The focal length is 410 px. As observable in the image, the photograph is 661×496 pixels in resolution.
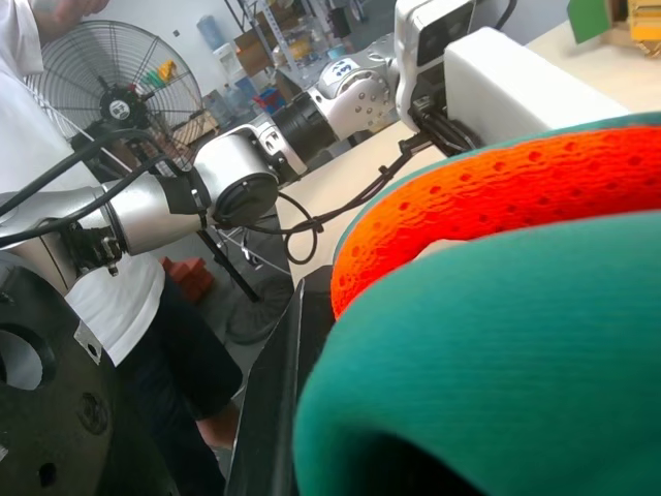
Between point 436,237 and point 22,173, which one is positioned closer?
point 436,237

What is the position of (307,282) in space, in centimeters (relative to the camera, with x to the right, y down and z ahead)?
(-0.3, 0.7, 8.2)

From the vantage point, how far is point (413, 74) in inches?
10.77

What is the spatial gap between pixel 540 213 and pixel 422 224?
1.8 cm

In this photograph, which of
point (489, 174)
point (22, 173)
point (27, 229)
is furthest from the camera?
point (22, 173)

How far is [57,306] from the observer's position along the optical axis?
0.23 m

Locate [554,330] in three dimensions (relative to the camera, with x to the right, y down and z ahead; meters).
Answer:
(0.025, 0.009, 0.044)

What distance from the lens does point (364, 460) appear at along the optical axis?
54 millimetres

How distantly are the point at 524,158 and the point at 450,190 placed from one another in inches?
0.46

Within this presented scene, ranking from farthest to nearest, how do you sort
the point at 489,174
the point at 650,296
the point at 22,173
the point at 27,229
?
the point at 22,173
the point at 27,229
the point at 489,174
the point at 650,296

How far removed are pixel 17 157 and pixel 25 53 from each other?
27.3cm

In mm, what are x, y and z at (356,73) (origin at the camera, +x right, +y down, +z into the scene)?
(26, -139, 324)

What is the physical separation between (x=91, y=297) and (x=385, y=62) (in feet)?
1.76

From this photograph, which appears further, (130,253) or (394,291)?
(130,253)

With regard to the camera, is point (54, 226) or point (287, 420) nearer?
point (287, 420)

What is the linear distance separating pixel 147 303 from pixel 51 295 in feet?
1.69

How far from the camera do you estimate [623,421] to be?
0.04m

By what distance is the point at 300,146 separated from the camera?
0.34 m

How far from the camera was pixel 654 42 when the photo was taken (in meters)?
0.56

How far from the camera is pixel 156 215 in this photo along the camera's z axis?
0.31 metres

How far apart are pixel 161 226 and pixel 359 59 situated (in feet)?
0.69

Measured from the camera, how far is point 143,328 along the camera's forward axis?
0.70 meters

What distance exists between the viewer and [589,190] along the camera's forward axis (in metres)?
0.06
